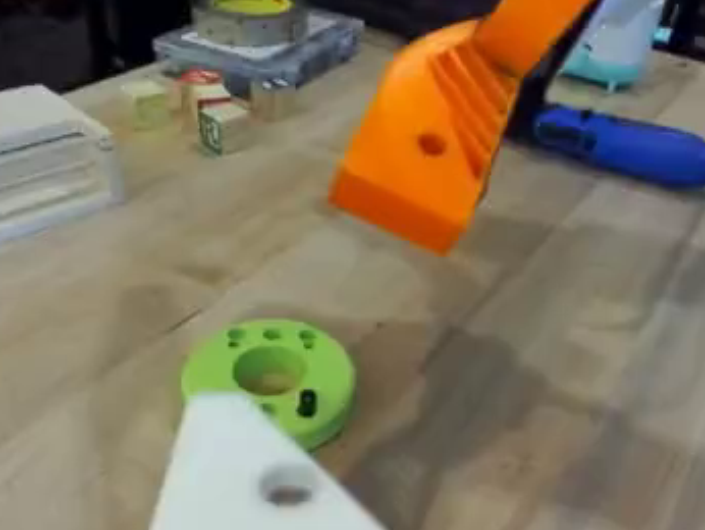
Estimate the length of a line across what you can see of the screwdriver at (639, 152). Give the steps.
True span ~ 4.2 cm
Opposite edges: (634, 176), (647, 125)
Apparent span = sqrt((647 - 634)**2 + (176 - 125)**2) = 53 px
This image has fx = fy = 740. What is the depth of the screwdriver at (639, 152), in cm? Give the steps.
Depth = focal length * true span / apparent span = 740 * 4.2 / 53 = 58.6 cm
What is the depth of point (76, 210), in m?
0.510
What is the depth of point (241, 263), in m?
0.487
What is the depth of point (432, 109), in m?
0.188
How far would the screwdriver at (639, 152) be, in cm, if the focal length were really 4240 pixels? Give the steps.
Depth = focal length * true span / apparent span = 4240 * 4.2 / 53 = 336.0 cm
